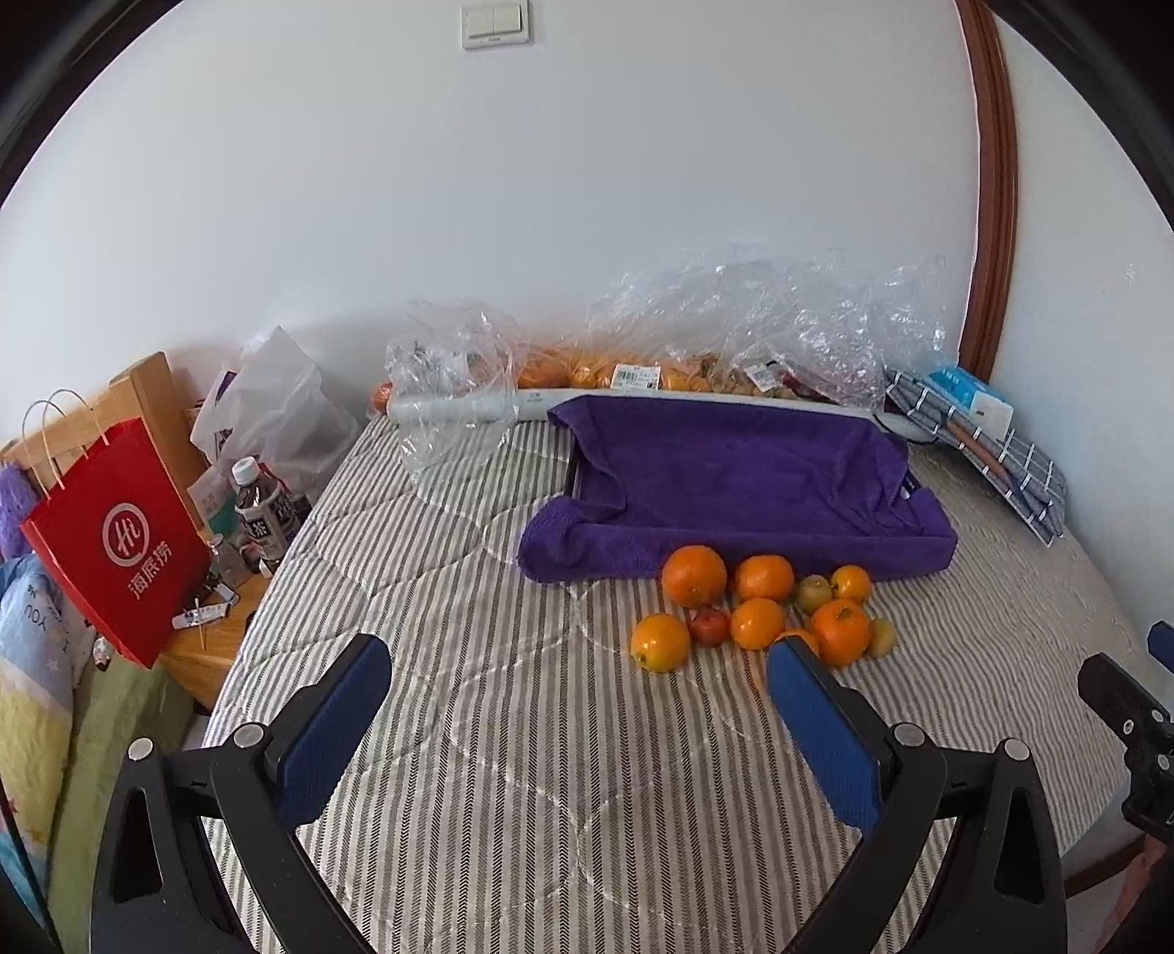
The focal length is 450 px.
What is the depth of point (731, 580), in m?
0.29
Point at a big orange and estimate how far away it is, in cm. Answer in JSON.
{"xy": [694, 575], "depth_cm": 26.9}
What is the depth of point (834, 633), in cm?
23.0
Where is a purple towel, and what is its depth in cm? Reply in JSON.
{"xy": [734, 483], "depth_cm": 38.3}
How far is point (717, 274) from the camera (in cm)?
50.8
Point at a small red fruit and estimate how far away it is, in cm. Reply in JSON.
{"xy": [709, 624], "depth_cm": 25.5}
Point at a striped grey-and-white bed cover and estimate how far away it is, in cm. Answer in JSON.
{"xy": [469, 734], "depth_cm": 21.8}
